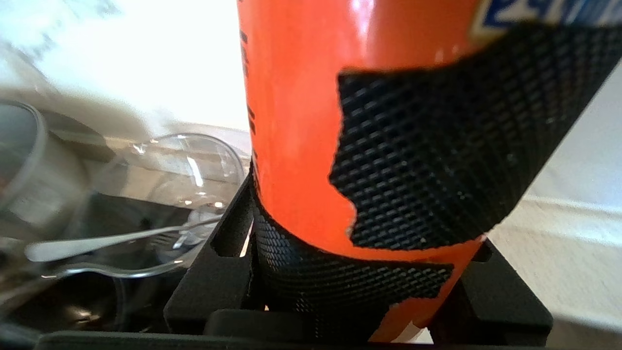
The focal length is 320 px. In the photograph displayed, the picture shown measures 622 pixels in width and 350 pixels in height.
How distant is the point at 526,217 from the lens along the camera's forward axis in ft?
1.246

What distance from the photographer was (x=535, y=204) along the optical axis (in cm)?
36.8

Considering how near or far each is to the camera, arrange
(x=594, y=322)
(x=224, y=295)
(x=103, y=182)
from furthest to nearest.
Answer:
(x=103, y=182)
(x=594, y=322)
(x=224, y=295)

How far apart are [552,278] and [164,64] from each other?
0.490 meters

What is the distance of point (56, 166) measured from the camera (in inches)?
13.54

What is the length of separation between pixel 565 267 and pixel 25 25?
26.36 inches

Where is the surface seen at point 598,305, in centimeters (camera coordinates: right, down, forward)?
(29.4, 12.8, 32.0)

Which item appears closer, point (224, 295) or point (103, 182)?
point (224, 295)

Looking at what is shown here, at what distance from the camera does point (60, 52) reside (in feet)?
1.248

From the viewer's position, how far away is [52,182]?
0.343 meters

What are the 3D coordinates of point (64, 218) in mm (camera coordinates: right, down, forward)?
(-291, 46, 368)

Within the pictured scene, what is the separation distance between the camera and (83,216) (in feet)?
1.243

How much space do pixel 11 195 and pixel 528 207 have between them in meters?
0.557

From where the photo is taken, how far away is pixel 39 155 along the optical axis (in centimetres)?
32.0

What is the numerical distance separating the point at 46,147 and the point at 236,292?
0.368 metres

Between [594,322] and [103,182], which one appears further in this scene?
[103,182]

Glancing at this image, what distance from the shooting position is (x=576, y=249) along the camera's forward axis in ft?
1.169
